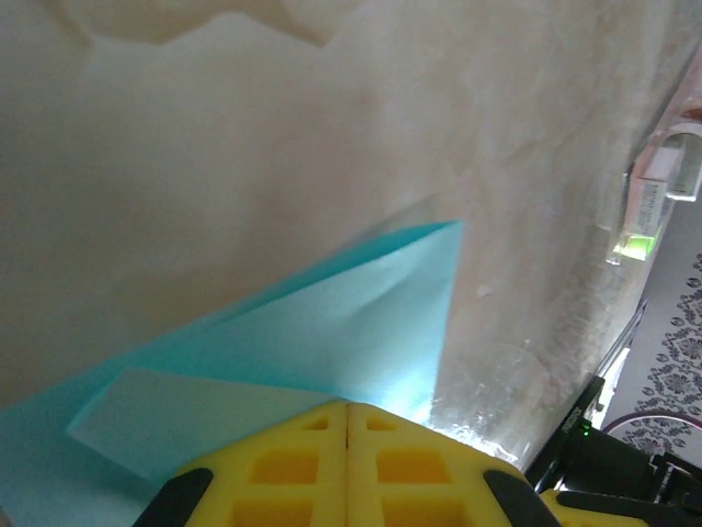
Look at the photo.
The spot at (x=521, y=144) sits 5.2 inches from the camera.
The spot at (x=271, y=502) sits 2.3 inches from the camera.
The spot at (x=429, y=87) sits 3.6 inches from the camera.
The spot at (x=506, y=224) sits 5.7 inches from the camera.
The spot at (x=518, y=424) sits 10.1 inches from the camera.
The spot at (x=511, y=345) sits 7.6 inches from the camera.
